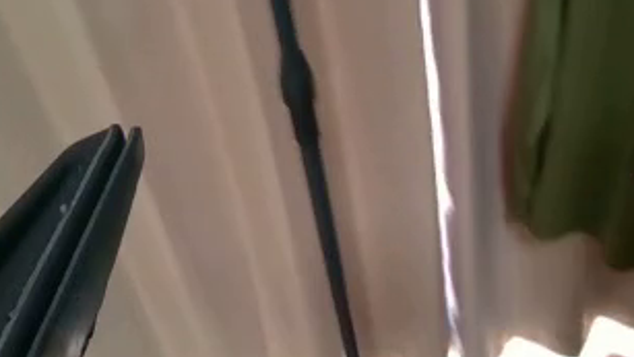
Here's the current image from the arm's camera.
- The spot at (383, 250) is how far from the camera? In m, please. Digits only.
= 1.11
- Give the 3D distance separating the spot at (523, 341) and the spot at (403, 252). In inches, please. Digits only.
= 14
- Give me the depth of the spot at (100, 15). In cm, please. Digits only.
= 78
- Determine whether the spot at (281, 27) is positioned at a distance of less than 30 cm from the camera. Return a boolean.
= false
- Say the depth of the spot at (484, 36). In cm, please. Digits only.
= 84
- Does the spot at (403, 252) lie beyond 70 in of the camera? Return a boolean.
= false
